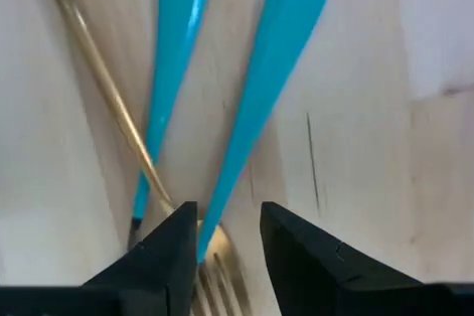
From the hand's current position, the gold fork at (112, 92) is to the left.
The separation between the fingertips and the teal-handled fork at (260, 95) measures 4.5 cm.
In image space, the end effector points at the gold fork at (112, 92) after moving up.
The fingertips would draw even with the gold fork at (112, 92) after a forward move of 3.8 cm.
